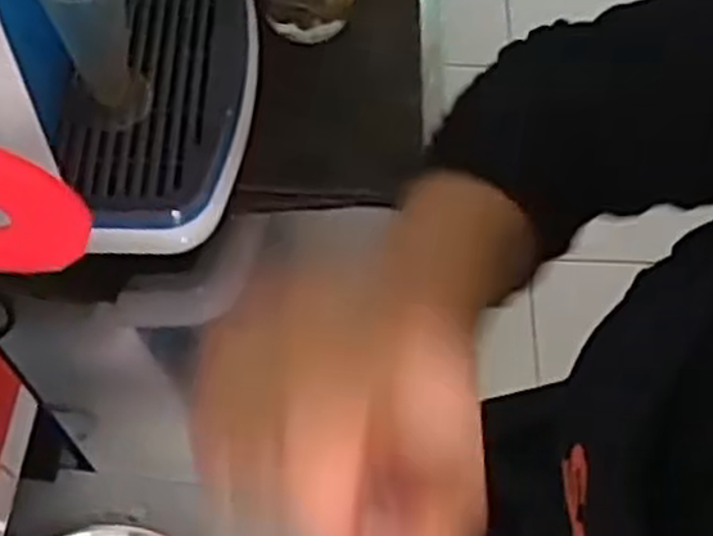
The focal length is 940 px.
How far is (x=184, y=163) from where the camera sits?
58.1 centimetres

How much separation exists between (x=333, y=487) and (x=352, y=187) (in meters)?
0.46

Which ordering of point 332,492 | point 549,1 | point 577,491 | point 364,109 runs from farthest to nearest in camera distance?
1. point 549,1
2. point 364,109
3. point 577,491
4. point 332,492

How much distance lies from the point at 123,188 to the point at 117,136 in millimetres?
38

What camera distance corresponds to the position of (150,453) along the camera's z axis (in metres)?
0.73

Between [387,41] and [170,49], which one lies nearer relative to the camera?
[170,49]

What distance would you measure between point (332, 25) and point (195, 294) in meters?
0.22

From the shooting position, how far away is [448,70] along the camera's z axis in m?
1.71

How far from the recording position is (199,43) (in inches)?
24.90

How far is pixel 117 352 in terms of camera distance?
713 mm

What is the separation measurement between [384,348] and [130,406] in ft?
1.79

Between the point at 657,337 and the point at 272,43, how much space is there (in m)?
0.46

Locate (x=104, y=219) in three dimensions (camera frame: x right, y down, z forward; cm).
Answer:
(-15.3, -3.0, 56.3)

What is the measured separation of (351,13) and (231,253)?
20.2 centimetres

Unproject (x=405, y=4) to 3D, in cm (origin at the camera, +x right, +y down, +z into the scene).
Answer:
(3.8, -20.4, 71.8)

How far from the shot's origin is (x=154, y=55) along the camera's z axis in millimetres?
606

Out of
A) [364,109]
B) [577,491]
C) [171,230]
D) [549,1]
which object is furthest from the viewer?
[549,1]

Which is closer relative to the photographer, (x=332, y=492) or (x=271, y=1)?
(x=332, y=492)

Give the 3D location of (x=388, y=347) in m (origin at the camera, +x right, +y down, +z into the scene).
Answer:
(0.007, 0.018, 0.212)

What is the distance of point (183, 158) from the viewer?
0.58m

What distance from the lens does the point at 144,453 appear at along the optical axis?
0.72 m

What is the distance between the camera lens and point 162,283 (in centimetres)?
66.7
